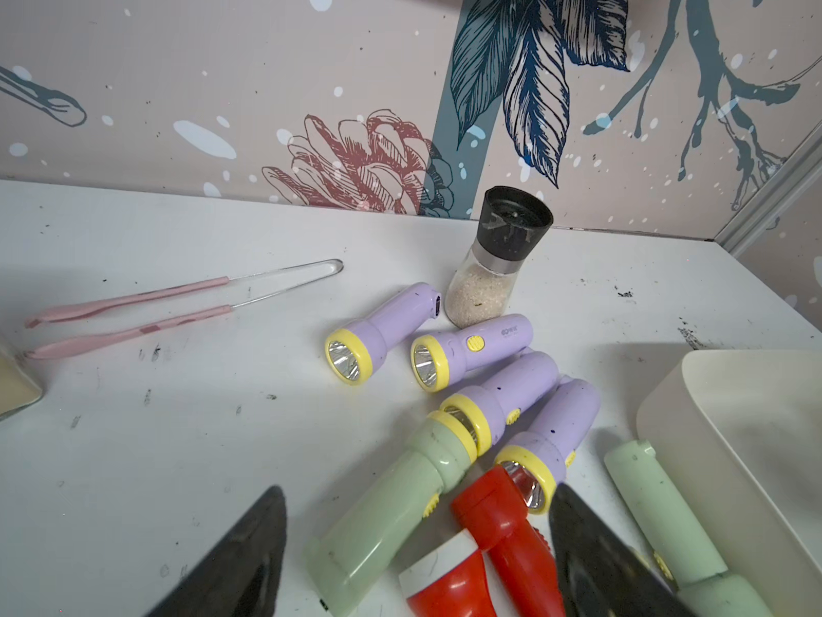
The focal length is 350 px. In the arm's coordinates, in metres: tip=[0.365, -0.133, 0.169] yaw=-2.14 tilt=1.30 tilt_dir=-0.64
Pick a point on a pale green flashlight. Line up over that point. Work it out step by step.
Pale green flashlight: pixel (393, 512)
Spot straight below the gripper: (360, 592)
Error right in the image ≈ 0.015 m
Error up in the image ≈ 0.036 m
Image right, in the arm's axes = (cos(yaw), sin(yaw)) = (cos(-2.14), sin(-2.14)) = (-0.539, -0.842)
Image up, in the arm's axes = (-sin(yaw), cos(yaw)) = (0.842, -0.539)
Move = error right · image right + error up · image up = 0.015 · (-0.539, -0.842) + 0.036 · (0.842, -0.539) = (0.022, -0.032) m
New position = tip + move = (0.365, -0.133) + (0.022, -0.032) = (0.387, -0.165) m
Length of the move = √(0.022² + (-0.032)²) = 0.039 m
Lined up before the move (within 0.02 m)? 0.039 ≥ 0.02, so no
